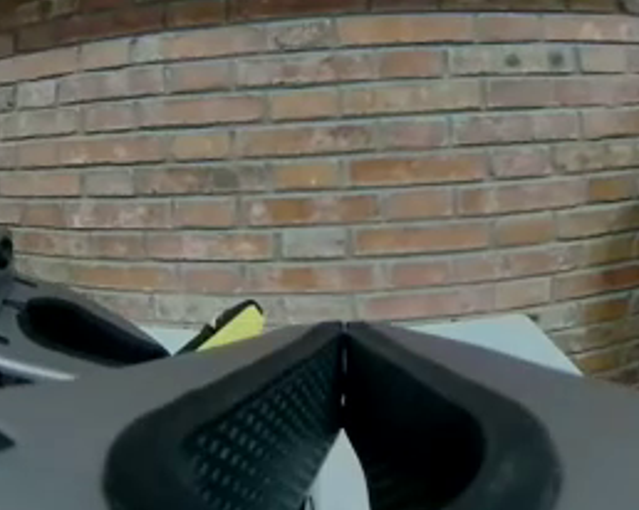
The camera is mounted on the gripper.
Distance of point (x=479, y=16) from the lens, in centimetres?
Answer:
Approx. 47.9 cm
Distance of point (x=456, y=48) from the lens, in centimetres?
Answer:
Approx. 50.1 cm
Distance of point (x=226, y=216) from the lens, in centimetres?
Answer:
Approx. 62.2 cm
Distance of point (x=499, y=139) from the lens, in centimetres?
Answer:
Approx. 54.2 cm
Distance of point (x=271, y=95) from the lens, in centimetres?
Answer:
Approx. 55.2 cm
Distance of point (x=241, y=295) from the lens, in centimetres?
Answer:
Approx. 66.3 cm
